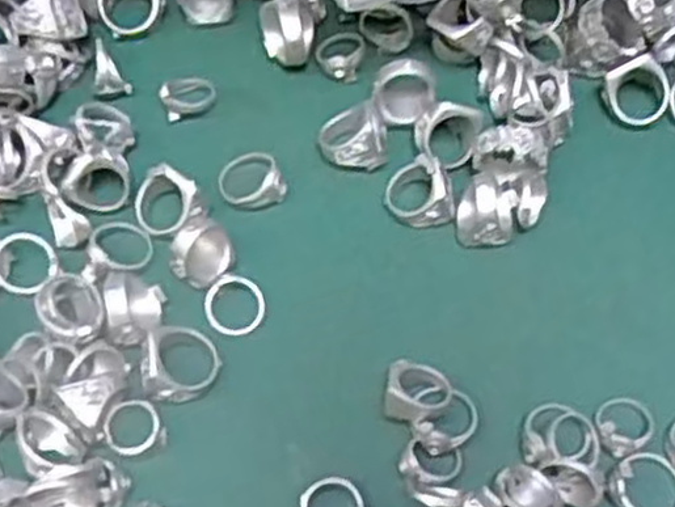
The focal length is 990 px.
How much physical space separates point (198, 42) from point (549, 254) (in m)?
0.176

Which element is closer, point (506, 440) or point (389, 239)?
point (506, 440)

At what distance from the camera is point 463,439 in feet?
1.136

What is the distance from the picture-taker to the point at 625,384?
0.354 meters

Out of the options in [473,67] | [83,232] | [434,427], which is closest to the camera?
[434,427]

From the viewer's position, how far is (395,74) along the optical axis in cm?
39.6

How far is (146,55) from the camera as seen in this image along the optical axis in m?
0.430

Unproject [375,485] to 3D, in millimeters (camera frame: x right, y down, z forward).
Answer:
(13, 81, 340)

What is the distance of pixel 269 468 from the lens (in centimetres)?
34.6

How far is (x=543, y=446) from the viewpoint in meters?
0.336

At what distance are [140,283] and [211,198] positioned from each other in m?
0.047

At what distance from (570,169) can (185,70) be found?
16.6 cm

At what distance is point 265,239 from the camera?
388 mm

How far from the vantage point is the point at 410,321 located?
36.9 centimetres

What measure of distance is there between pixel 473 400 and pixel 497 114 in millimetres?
125

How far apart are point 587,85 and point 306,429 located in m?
0.186

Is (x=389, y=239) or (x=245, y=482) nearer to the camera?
(x=245, y=482)

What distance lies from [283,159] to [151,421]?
0.121m

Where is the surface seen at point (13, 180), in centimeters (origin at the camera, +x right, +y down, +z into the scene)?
(-12.4, -2.8, 38.7)

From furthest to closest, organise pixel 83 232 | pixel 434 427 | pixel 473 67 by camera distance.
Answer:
pixel 473 67
pixel 83 232
pixel 434 427

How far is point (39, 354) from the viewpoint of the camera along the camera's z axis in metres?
0.348

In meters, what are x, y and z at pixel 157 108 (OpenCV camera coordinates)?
(-0.074, -0.059, 0.416)

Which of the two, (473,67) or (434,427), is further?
(473,67)
